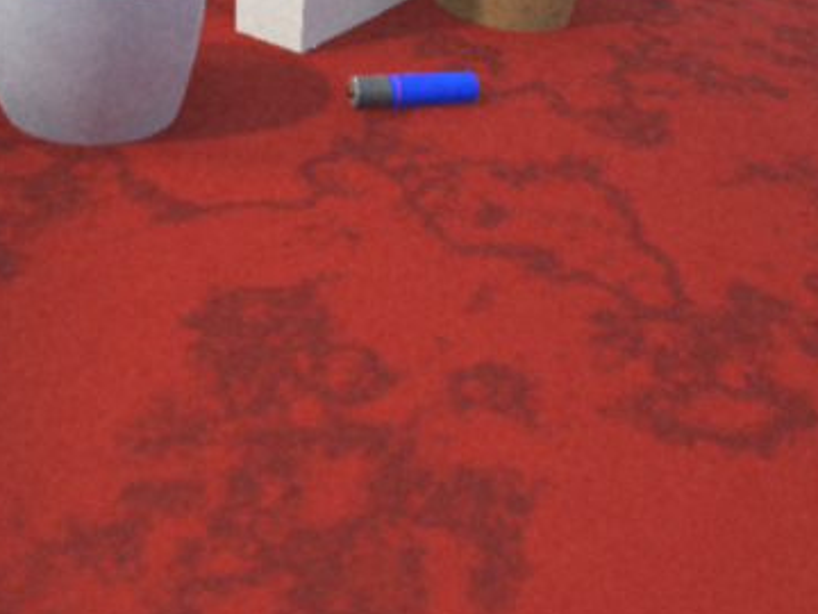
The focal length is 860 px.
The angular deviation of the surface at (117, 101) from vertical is 15 degrees.
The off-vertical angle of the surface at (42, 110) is 16 degrees.
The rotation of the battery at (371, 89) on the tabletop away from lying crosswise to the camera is 23 degrees.
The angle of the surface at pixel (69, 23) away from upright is 5 degrees.
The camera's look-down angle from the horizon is 39 degrees.
